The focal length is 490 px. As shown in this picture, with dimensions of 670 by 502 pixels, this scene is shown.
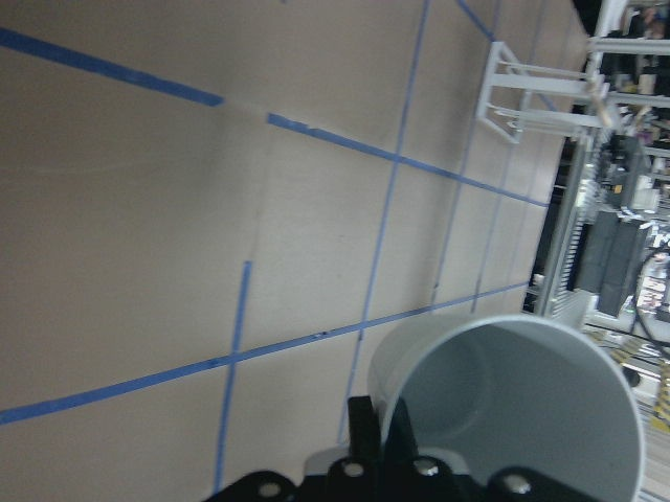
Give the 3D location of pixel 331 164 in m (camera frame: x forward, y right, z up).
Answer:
(0.535, -0.007, 0.097)

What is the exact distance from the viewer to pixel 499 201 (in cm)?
104.4

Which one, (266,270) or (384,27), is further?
(384,27)

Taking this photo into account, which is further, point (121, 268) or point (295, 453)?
point (295, 453)

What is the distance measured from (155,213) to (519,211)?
3.319ft

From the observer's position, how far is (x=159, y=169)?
14.39 inches

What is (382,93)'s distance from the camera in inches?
22.80

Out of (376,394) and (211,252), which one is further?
(211,252)

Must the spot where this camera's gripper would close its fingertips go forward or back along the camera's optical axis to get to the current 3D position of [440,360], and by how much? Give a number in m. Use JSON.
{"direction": "forward", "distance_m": 0.051}

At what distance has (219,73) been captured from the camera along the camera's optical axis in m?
0.39

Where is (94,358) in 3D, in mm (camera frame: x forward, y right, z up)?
(363, -182, -79)

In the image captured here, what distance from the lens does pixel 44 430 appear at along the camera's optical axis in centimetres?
34.5

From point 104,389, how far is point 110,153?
0.596 ft

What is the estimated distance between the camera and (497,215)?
1.06m

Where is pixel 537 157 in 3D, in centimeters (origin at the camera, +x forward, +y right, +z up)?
(119.9, 49.3, 23.6)

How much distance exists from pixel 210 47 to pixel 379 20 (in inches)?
9.49

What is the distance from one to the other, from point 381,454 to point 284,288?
1.325ft

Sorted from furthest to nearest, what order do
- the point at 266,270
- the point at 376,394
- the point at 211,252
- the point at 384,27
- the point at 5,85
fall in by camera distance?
the point at 384,27
the point at 266,270
the point at 211,252
the point at 5,85
the point at 376,394

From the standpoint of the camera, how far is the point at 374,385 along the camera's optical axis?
170 mm

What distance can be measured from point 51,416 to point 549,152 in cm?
125.3

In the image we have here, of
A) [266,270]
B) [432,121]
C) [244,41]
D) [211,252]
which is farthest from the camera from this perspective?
[432,121]

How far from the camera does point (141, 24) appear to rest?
0.33 meters

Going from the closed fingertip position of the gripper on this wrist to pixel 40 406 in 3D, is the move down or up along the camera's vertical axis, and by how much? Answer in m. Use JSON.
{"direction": "down", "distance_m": 0.050}

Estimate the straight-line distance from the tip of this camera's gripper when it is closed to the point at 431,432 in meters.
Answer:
0.06

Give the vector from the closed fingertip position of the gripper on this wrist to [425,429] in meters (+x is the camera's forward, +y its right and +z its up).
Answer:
(0.051, 0.026, -0.019)

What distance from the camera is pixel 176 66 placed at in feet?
1.16

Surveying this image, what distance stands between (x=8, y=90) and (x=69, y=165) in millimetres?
54
